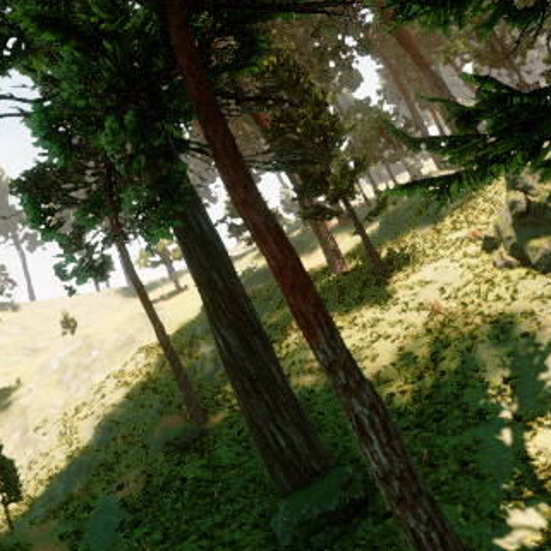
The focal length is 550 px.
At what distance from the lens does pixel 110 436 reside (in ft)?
99.6

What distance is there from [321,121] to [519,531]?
66.0 ft

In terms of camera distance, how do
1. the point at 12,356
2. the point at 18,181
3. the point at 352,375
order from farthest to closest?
the point at 12,356 > the point at 18,181 > the point at 352,375

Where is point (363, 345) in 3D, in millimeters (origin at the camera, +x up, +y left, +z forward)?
(-2858, -3522, 25225)

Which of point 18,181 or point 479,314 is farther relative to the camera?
point 18,181

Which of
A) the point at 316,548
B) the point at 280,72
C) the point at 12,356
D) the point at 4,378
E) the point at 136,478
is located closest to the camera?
the point at 316,548

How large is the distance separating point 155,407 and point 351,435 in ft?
43.0

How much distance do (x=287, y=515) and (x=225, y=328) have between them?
5517 millimetres

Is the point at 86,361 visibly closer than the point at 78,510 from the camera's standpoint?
No

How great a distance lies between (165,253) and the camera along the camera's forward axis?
5905cm

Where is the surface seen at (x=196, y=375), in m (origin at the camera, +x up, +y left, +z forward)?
(-5.58, 4.77, 32.31)

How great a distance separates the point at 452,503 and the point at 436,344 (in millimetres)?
7722

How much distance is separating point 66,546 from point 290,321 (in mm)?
16464

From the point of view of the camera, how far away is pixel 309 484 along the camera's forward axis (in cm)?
1743

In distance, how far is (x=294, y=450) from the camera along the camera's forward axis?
1762cm

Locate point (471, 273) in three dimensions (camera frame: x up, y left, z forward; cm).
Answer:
(27, -814, 2552)

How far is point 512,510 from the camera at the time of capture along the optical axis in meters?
15.0

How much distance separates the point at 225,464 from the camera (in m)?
22.4

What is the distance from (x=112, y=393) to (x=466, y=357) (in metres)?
21.7

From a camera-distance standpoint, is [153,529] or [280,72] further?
[280,72]

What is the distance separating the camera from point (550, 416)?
17463 mm

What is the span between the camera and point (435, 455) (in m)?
17.6

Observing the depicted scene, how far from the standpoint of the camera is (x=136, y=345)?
40.2 meters
